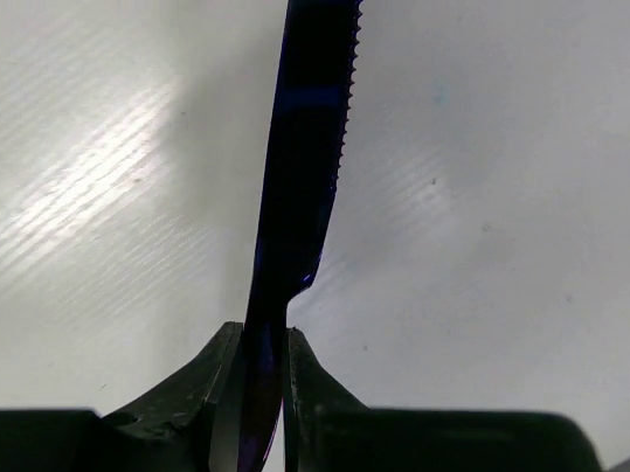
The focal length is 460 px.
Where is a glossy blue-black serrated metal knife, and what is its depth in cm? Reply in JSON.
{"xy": [313, 81], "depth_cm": 11.7}
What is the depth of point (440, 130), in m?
0.176
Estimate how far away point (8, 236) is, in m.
0.172
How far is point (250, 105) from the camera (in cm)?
16.3
